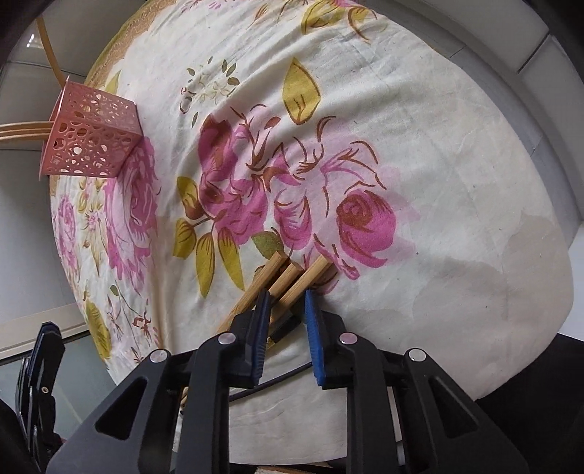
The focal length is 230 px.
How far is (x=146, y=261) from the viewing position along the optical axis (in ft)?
0.585

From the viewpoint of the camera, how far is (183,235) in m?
0.156

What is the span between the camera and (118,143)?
15.9 cm

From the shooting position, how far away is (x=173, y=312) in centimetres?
17.1

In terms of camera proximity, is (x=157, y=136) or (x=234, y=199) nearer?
(x=234, y=199)

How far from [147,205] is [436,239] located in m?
0.219

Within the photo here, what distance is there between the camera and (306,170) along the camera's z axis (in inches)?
4.73

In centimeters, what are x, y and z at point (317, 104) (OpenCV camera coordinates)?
(1.7, -8.0, 11.3)

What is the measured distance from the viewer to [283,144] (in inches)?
4.87

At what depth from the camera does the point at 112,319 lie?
0.734 feet

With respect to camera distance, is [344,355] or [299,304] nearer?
[344,355]

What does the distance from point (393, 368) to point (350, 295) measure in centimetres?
5.5

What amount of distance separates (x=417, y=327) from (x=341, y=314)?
0.046m

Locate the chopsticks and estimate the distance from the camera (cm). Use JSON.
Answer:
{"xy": [288, 280], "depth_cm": 12.5}

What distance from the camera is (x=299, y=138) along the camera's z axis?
0.394ft

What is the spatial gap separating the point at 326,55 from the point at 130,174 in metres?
0.208

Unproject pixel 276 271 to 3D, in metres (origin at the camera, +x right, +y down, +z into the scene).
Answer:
(-0.006, 0.017, 0.129)
